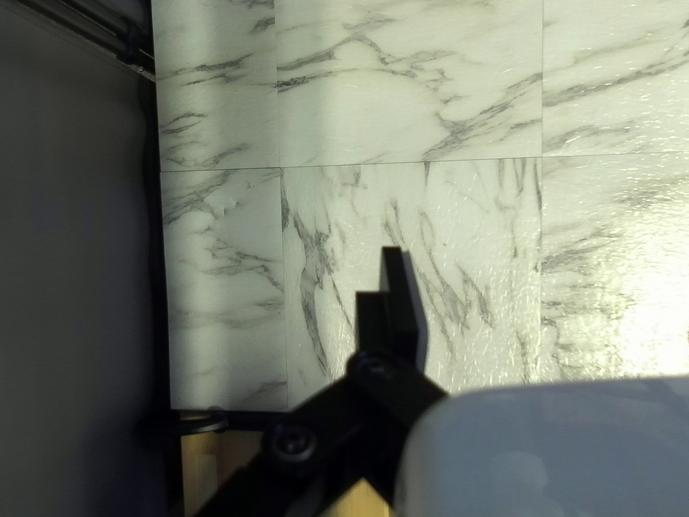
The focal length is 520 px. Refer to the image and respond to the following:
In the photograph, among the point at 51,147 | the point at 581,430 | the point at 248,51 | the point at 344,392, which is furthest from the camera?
the point at 248,51

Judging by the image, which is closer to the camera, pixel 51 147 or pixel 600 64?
pixel 51 147

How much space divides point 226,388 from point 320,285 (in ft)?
0.604

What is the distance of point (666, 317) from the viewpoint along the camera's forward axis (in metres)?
0.592

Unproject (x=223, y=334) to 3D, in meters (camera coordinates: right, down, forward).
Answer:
(-0.155, 0.098, 0.661)

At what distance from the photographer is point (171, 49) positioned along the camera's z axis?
0.646m

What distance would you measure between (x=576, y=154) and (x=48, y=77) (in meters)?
0.560

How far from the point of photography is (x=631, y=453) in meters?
0.067

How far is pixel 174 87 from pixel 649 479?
2.232 feet

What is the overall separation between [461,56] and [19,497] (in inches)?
25.06

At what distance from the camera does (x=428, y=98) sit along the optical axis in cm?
61.1

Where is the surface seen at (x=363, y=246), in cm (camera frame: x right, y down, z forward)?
(2.3, -1.5, 63.2)

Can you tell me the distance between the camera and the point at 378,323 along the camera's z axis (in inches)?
4.77

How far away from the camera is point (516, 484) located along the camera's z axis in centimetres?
6.4

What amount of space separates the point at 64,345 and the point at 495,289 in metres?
0.475

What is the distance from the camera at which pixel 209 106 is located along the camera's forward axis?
2.114 feet

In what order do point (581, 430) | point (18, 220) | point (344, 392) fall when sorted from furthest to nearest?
point (18, 220), point (344, 392), point (581, 430)

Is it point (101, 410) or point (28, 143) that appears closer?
point (28, 143)

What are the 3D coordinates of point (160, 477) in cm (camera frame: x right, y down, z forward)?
(-25.4, 30.2, 70.3)

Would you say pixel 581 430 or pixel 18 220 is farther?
pixel 18 220

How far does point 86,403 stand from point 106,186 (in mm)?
241

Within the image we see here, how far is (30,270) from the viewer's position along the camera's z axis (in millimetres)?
472

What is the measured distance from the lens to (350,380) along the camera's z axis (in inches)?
3.90
